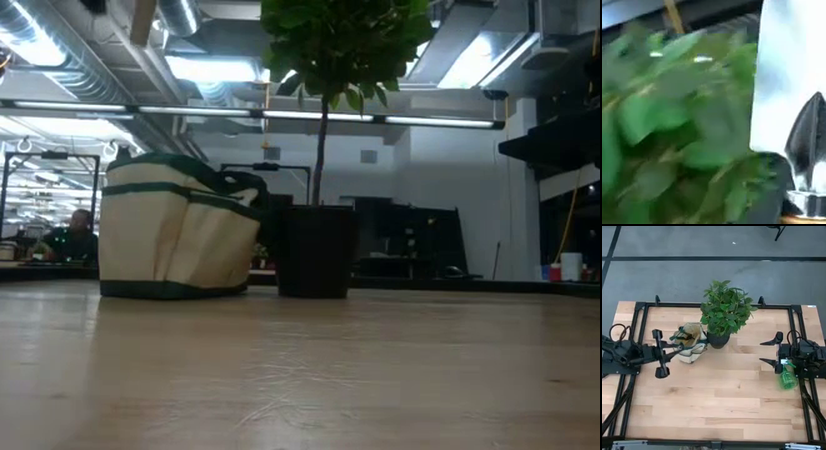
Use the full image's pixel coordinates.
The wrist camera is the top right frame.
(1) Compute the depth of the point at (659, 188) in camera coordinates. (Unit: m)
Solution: I'd estimate 0.227 m.
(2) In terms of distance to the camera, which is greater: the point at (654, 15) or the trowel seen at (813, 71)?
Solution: The more distant is the point at (654, 15).
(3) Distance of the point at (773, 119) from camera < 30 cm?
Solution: Yes
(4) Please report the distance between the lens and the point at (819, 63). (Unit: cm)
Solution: It's 10.7 cm away.
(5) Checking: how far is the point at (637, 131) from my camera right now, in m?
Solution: Looks like 0.220 m.
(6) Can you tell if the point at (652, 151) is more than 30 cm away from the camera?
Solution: No
